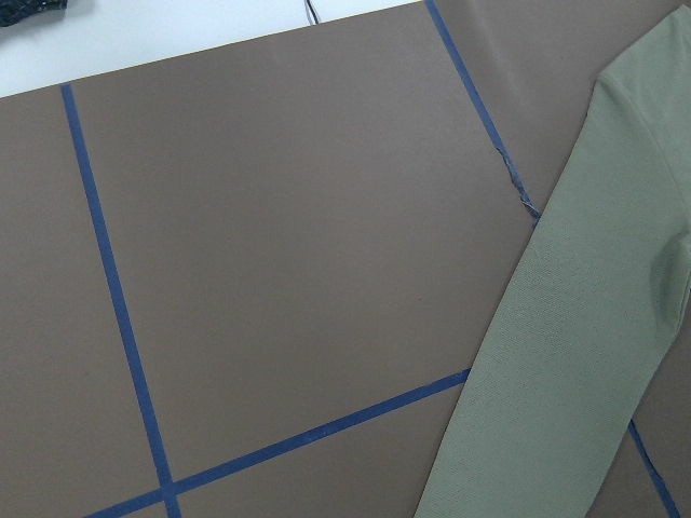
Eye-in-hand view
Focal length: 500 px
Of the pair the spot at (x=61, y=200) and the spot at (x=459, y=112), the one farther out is the spot at (x=459, y=112).
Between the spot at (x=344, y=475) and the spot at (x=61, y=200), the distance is 0.357 m.
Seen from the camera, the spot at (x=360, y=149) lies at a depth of 0.510 m.
